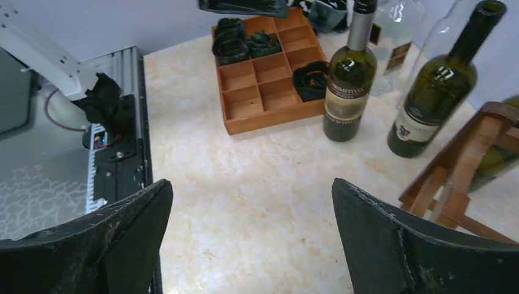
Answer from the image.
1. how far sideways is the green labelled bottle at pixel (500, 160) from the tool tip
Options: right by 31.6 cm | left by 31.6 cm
right by 31.6 cm
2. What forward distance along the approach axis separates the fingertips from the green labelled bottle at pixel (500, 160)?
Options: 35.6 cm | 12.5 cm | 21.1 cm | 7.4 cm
12.5 cm
